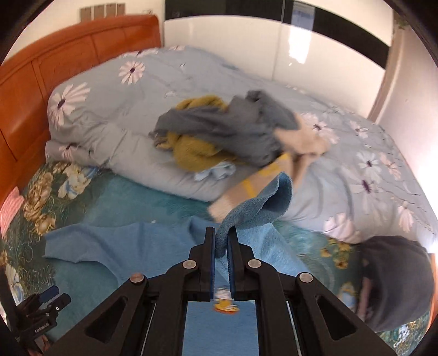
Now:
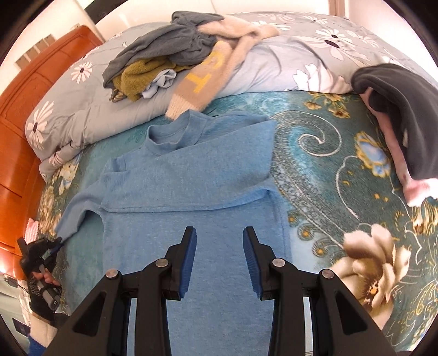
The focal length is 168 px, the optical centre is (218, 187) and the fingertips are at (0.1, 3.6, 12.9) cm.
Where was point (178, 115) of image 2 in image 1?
[221, 219]
